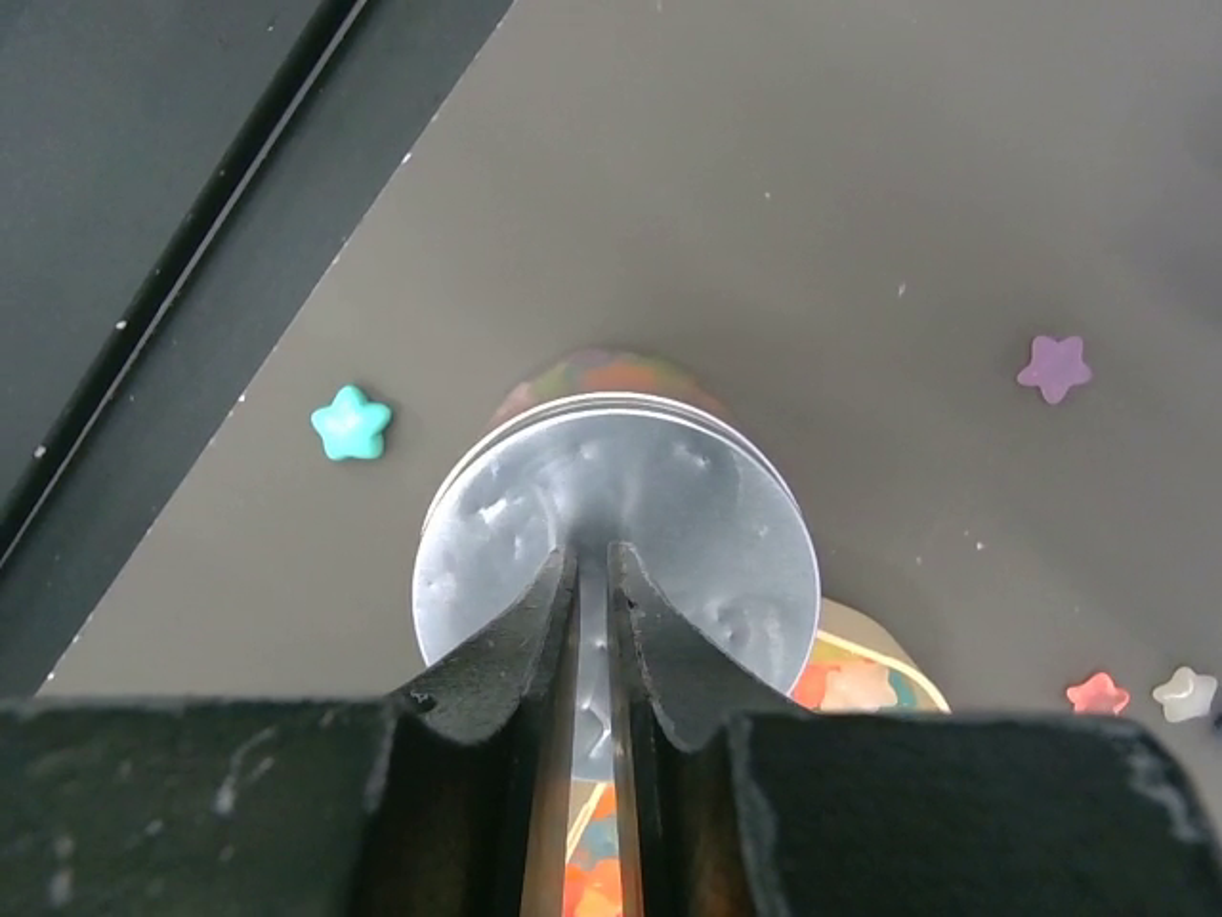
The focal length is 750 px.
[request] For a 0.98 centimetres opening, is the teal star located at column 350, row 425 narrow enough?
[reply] No.
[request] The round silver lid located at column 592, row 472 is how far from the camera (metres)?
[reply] Approx. 0.143 metres.
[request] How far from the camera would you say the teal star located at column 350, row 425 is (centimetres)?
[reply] Approx. 23.4 centimetres.
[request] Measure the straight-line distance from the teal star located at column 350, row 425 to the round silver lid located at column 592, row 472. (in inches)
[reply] Approx. 4.7 inches.
